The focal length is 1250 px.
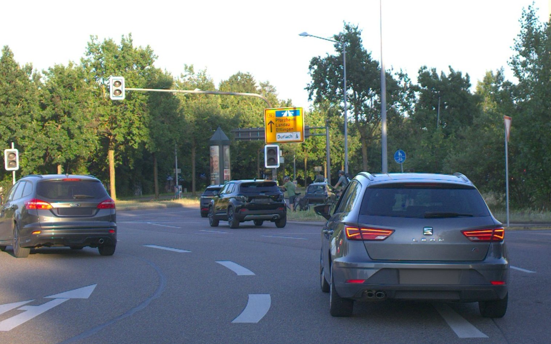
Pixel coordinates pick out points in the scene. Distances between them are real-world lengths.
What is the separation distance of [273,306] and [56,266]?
6809 mm

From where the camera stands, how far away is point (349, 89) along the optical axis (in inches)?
3033

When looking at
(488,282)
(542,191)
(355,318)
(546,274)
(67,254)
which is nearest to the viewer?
(488,282)

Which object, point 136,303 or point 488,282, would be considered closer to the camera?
point 488,282

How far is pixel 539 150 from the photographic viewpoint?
46340mm

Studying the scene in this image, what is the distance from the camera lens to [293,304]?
13.7 meters

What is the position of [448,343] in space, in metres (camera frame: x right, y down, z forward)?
(1.47, 1.45, 10.63)

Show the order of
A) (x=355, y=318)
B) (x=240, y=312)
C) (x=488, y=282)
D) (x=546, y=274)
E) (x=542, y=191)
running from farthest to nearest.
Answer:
(x=542, y=191) → (x=546, y=274) → (x=240, y=312) → (x=355, y=318) → (x=488, y=282)

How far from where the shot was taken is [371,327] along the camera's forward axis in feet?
38.0

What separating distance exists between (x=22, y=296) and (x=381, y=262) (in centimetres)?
517

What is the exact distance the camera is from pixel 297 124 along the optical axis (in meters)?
52.9

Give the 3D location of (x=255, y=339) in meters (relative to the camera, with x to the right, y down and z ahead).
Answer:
(-0.17, 1.44, 10.81)

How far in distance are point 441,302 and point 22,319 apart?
4.15 metres

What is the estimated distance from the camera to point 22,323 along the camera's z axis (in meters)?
11.8

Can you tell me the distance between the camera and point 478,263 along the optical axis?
11066 mm

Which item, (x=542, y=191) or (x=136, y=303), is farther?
(x=542, y=191)

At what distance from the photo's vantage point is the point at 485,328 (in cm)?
1158

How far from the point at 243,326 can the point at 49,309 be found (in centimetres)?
245

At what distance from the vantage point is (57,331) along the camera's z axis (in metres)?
11.4

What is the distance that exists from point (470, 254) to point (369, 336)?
1.15 meters

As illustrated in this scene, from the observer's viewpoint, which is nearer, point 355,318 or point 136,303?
point 355,318

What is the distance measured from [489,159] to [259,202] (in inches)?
596

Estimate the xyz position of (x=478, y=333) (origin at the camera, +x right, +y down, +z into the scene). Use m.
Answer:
(1.81, 1.43, 11.19)
